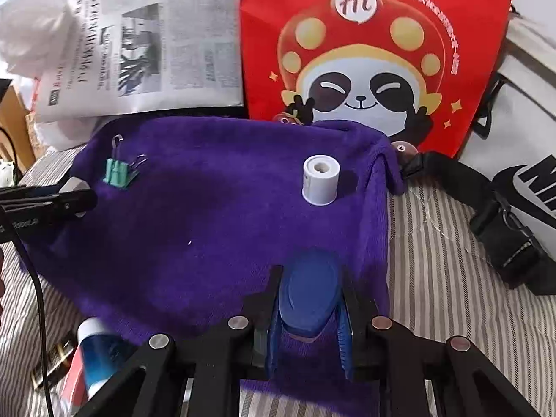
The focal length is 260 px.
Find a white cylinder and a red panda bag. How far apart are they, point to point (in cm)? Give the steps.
White cylinder: at (321, 170), depth ~ 21.1 cm
Red panda bag: at (373, 23), depth ~ 16.6 cm
Gap in the image plane ~ 12.3 cm
Depth gap = 21.1 - 16.6 = 4.5 cm
Total distance = sqrt(gap in the image plane**2 + depth gap**2) = sqrt(12.3**2 + 4.5**2) = 13.1 cm
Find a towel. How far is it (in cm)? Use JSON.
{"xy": [169, 252], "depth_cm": 18.1}
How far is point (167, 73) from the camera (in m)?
0.22
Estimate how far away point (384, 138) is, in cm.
21.5
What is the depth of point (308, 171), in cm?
20.1
